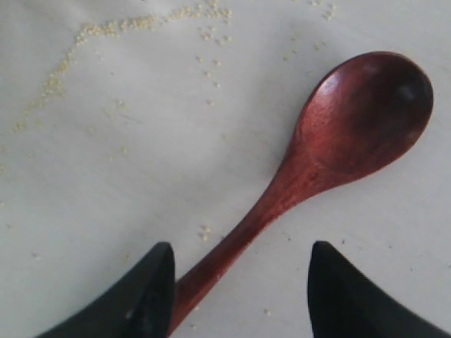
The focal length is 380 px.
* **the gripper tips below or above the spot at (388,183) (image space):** Below.
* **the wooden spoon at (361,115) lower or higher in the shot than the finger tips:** Higher.
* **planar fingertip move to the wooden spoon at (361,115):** 4.8 cm to the right and 3.8 cm up.
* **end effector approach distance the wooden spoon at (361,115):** 4.8 cm.
